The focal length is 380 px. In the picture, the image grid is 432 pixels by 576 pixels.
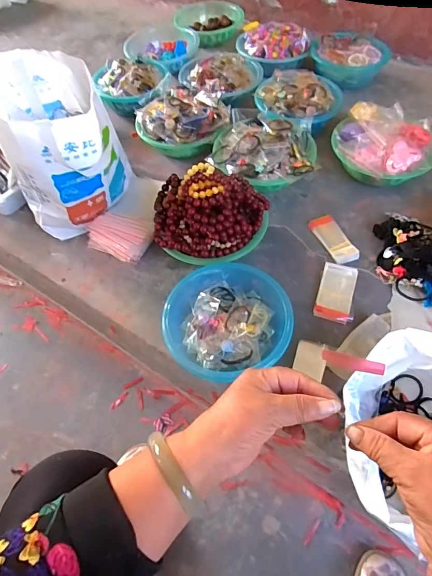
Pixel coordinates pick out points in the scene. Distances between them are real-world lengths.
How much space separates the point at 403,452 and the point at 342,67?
1.151m

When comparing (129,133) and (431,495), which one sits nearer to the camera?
(431,495)

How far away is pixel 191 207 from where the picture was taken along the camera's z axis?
0.728m

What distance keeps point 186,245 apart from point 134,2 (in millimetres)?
1428

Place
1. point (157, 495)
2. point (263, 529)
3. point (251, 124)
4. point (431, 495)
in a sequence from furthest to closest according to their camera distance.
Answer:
point (251, 124) → point (263, 529) → point (157, 495) → point (431, 495)

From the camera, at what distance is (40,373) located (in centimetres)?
90.8

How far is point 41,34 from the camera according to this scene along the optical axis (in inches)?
57.08

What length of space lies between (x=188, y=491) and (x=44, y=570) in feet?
0.355

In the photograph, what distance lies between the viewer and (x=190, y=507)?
0.296 meters

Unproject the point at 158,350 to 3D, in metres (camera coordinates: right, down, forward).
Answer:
(-0.110, 0.120, 0.726)

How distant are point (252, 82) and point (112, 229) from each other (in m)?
0.630

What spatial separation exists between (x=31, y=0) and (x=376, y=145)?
1.677 m

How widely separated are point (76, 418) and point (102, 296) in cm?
29.0

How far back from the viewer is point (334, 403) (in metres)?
0.307

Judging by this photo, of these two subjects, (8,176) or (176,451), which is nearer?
(176,451)

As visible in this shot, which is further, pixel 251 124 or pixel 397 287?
pixel 251 124

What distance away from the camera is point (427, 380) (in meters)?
0.641

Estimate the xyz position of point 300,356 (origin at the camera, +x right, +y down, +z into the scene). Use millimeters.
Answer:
(154, 125, 698)

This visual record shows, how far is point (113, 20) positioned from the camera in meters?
1.526

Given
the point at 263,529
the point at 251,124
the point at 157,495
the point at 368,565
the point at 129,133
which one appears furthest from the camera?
the point at 129,133

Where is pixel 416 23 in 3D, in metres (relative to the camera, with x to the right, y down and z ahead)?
(0.605, -0.801, 1.151)

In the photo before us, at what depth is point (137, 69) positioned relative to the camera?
3.625 feet

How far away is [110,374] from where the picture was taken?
0.891 metres
